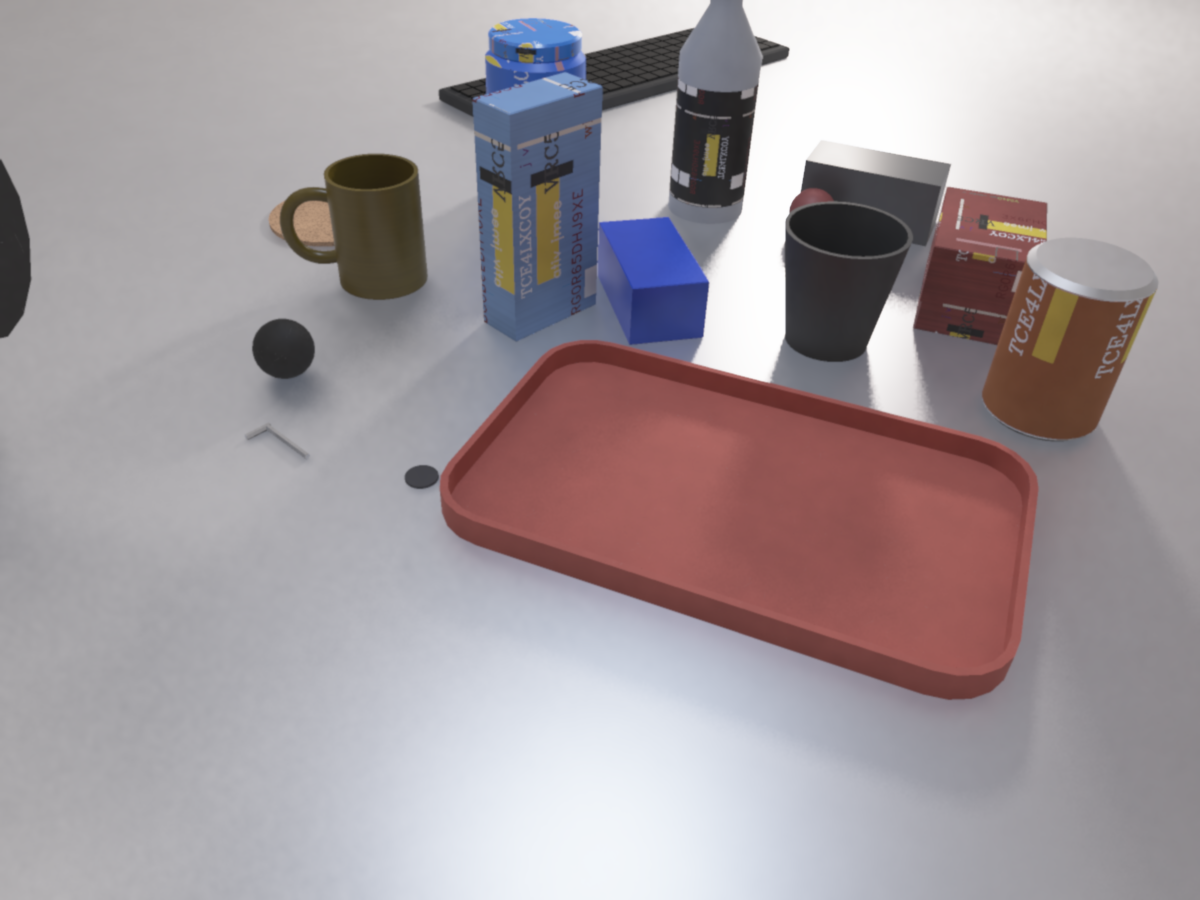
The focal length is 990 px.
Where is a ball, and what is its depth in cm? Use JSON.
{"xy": [283, 348], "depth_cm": 63.4}
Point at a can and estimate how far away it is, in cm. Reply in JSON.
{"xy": [1067, 337], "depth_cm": 58.3}
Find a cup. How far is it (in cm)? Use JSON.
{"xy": [836, 284], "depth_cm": 64.8}
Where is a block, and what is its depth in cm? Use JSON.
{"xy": [880, 182], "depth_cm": 82.6}
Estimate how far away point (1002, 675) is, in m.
0.47
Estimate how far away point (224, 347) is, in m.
0.69
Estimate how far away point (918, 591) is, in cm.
52.1
